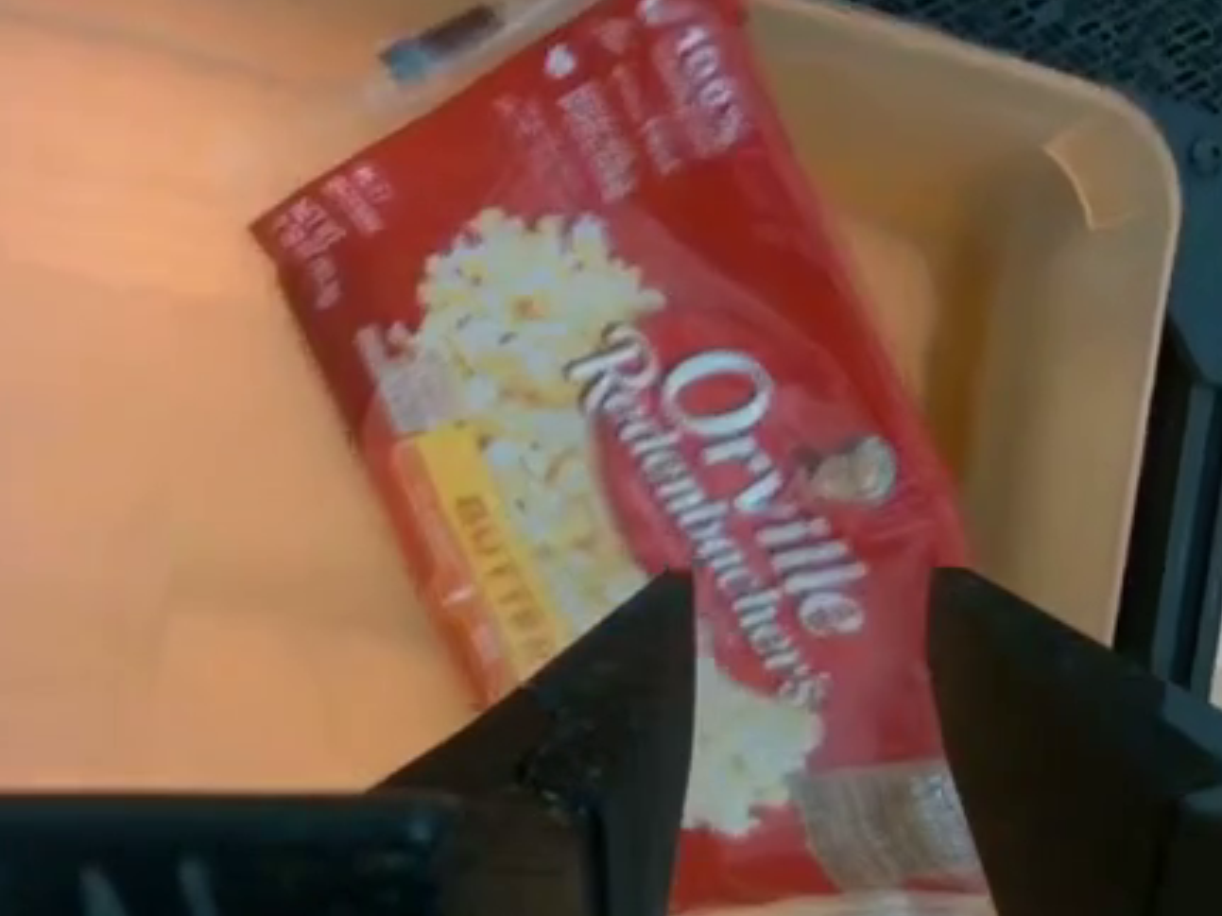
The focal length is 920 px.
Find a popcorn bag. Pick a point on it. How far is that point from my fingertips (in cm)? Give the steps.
Where the fingertips would meet: pixel (805, 604), depth ~ 10.9 cm
Popcorn bag: pixel (503, 245), depth ~ 16.2 cm
Forward = object depth - fingertip depth = 16.2 - 10.9 = 5.3 cm
Right of the fingertips ~ -4.8 cm
Down from the fingertips ~ -5.4 cm
Total distance = sqrt(forward**2 + right**2 + down**2) = sqrt(5.3**2 + (-4.8)**2 + (-5.4)**2) = 9.0 cm
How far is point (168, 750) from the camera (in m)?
0.17
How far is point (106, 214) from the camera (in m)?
0.16
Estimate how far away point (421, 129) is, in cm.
16.3
